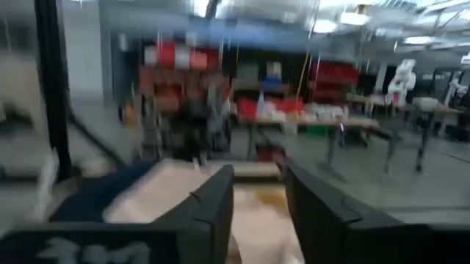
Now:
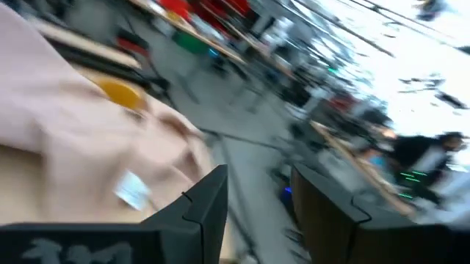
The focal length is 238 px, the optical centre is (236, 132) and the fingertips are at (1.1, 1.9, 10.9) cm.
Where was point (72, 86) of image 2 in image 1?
[240, 204]
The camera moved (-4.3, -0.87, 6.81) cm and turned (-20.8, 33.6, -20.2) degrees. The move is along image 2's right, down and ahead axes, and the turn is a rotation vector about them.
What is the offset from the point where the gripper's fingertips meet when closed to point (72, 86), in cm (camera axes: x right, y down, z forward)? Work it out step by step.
In image 1: (240, 204)
Lens distortion: small
Without the rotation = (240, 204) rotated by (20.8, -33.6, 20.2) degrees = (73, 88)
Parallax in y = 88 - 86 = 2 px, too small to triangulate
Depth ≈ 24.6 cm
Right of the camera ≈ -17.1 cm
Down from the camera ≈ -4.8 cm
Offset = (right, down, depth) - fingertips = (-17.1, -4.8, 24.6) - (1.1, 1.9, 10.9) = (-18.2, -6.7, 13.7) cm
Would closing now pinch that exact spot? no
